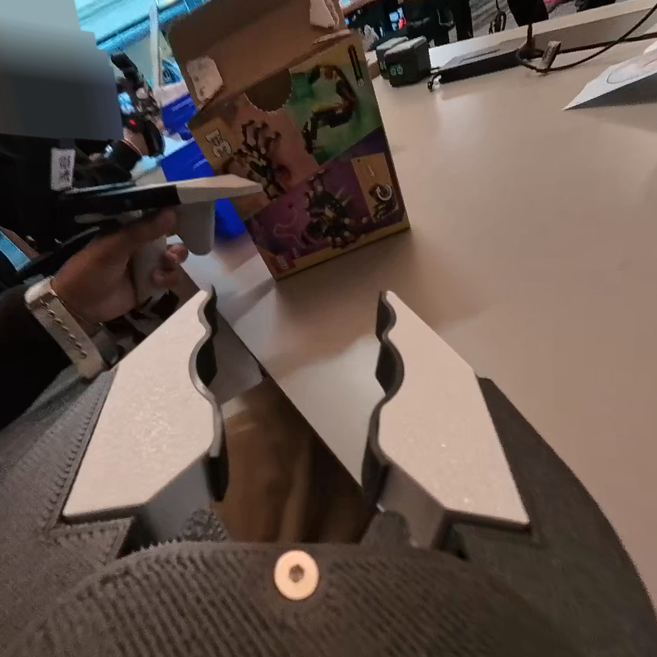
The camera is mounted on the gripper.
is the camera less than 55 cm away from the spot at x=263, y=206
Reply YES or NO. YES
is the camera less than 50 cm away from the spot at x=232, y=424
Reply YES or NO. YES
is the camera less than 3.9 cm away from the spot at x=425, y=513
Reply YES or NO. NO
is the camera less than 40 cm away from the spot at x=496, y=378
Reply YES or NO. YES
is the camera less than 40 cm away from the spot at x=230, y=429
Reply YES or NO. YES
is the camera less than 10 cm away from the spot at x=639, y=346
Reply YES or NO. NO
